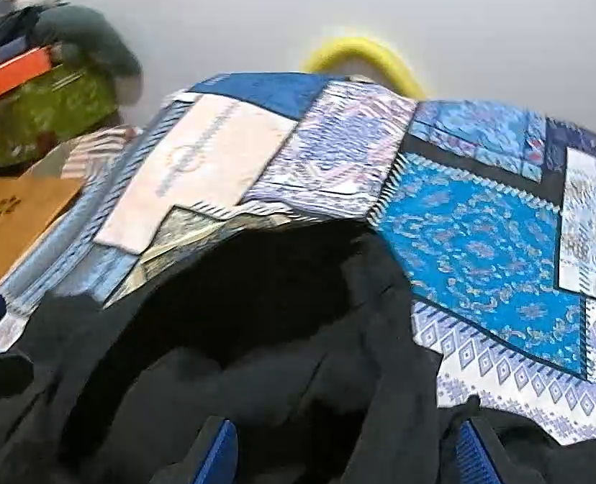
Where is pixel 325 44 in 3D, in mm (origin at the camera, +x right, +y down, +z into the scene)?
(75, -645, 1337)

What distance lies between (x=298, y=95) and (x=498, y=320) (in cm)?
48.3

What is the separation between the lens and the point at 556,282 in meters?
0.425

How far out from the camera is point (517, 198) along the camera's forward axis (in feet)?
1.694

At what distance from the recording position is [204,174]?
58.4 centimetres

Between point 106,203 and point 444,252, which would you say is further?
point 106,203

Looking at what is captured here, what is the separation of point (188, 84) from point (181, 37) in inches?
7.70

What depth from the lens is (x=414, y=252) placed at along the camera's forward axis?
1.456ft

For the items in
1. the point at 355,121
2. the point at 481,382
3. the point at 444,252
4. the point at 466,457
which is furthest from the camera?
the point at 355,121

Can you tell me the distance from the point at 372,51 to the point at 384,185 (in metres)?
0.908

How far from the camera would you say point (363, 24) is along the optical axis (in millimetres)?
1254

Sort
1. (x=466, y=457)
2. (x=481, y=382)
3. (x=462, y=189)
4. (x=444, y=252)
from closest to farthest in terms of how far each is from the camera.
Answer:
1. (x=466, y=457)
2. (x=481, y=382)
3. (x=444, y=252)
4. (x=462, y=189)

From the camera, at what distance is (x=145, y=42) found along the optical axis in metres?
1.536

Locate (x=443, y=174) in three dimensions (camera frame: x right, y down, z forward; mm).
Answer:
(184, -91, 545)

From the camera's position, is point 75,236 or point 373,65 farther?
point 373,65

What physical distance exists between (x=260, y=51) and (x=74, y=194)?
2.859ft

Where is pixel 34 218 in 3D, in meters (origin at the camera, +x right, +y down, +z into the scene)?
(-0.518, -0.067, 0.768)

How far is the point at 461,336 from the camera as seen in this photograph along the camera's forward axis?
0.348 metres

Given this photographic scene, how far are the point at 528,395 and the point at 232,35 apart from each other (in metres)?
1.461

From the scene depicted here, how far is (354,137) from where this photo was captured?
613mm

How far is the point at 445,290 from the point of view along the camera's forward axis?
403mm

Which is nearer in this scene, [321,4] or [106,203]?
[106,203]

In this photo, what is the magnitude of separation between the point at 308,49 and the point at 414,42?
1.126 feet
